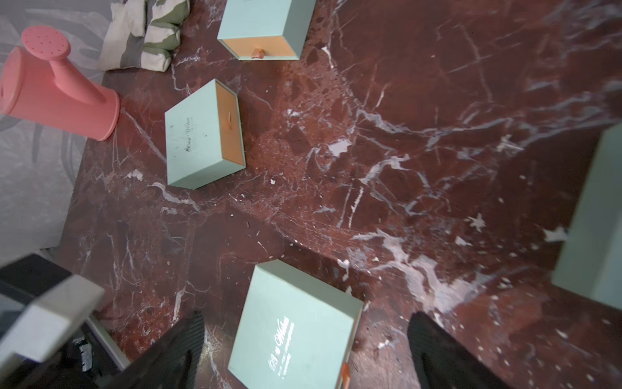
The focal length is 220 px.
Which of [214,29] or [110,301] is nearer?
[214,29]

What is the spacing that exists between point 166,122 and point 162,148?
0.249 ft

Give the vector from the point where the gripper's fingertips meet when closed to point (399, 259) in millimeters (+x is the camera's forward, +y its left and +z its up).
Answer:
(79, -76, 3)

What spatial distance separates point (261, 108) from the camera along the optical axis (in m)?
0.254

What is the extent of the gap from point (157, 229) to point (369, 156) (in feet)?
0.998

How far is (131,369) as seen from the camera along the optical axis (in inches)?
2.54

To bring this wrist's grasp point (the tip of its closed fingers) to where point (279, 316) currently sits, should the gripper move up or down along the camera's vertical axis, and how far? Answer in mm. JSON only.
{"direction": "down", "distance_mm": 40}

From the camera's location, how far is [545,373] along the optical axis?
132 mm

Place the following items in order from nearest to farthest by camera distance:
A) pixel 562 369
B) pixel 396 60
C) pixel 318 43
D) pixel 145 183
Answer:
1. pixel 562 369
2. pixel 396 60
3. pixel 318 43
4. pixel 145 183

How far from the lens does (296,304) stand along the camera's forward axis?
0.560ft

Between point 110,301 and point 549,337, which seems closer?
point 549,337

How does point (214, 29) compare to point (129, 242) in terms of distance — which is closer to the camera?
point (214, 29)

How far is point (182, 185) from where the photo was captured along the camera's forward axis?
267 millimetres

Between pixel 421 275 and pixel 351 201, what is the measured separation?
0.248 feet

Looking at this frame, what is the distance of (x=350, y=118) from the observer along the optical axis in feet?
0.672

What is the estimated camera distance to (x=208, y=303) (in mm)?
257

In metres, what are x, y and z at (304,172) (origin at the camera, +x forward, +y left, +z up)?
(0.220, 0.000, 0.022)

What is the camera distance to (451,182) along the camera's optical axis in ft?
0.539

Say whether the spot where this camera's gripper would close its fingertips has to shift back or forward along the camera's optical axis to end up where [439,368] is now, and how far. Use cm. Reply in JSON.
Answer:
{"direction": "back", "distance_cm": 2.1}

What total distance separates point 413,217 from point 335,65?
15.4 cm

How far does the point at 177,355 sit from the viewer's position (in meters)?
0.077

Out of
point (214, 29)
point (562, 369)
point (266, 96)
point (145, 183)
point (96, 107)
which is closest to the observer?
point (562, 369)

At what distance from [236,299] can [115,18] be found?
0.564 meters

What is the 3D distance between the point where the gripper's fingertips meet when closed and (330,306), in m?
0.071

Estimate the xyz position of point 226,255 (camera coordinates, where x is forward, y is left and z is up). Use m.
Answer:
(0.252, 0.089, -0.064)

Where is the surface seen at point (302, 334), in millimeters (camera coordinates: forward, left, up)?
(166, 1, -98)
